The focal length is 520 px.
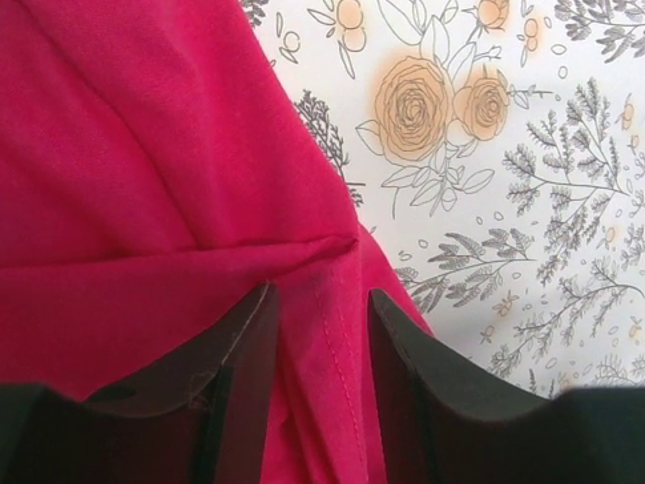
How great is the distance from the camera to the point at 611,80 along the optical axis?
26.5 centimetres

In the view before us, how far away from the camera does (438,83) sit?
198mm

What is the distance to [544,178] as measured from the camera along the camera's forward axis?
0.251 metres

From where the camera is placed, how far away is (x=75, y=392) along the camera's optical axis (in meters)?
0.133

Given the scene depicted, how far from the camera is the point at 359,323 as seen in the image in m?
0.171

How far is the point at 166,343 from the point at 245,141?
0.061m

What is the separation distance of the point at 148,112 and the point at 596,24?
0.224 metres

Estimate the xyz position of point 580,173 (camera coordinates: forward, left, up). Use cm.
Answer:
(26.8, -13.4, 3.5)

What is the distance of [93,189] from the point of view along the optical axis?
0.126 metres

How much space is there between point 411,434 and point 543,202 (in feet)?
0.717

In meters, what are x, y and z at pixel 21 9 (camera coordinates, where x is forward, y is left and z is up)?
(0.109, 0.064, 0.049)

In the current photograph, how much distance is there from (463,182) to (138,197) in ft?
0.449

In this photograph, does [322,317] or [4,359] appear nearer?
[4,359]

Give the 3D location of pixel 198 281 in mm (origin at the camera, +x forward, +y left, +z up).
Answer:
(145, 34, -11)

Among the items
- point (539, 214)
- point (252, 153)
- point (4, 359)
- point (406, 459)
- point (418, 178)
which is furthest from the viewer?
point (539, 214)

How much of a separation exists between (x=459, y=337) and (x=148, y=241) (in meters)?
0.157

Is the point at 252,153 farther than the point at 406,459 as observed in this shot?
Yes

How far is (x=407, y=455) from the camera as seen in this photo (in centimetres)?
6.8

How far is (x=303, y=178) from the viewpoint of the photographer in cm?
15.7

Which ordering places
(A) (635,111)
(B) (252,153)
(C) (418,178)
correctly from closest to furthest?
1. (B) (252,153)
2. (C) (418,178)
3. (A) (635,111)

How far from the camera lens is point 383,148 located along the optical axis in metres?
0.191

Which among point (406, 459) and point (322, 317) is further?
point (322, 317)

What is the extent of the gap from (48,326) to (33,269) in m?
0.015
